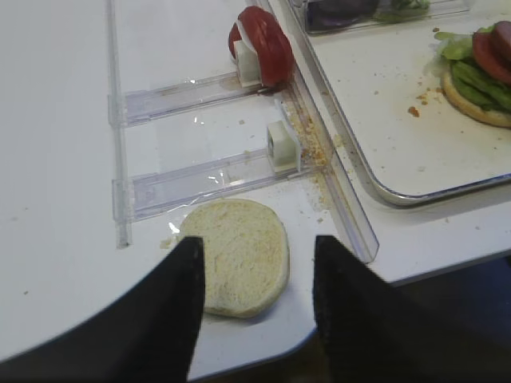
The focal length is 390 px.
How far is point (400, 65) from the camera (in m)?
0.382
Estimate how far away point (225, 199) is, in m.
0.301
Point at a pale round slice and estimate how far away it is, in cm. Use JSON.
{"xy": [242, 231], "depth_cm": 28.5}
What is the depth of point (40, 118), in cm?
38.6
